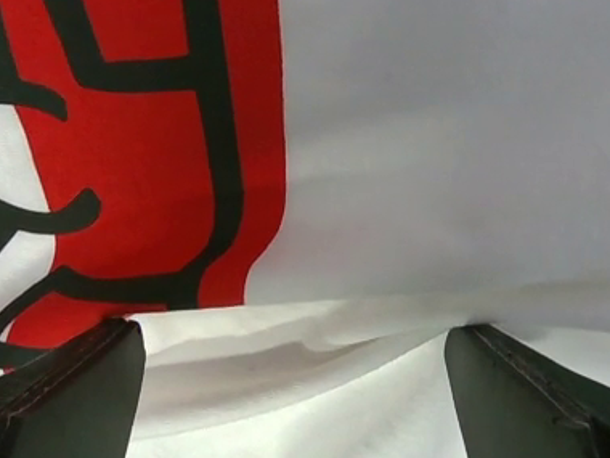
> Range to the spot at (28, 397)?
91mm.
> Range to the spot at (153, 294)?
158mm.
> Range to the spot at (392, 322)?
153mm.
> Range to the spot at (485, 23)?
107mm.
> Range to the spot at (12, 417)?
83mm.
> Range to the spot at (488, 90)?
115mm.
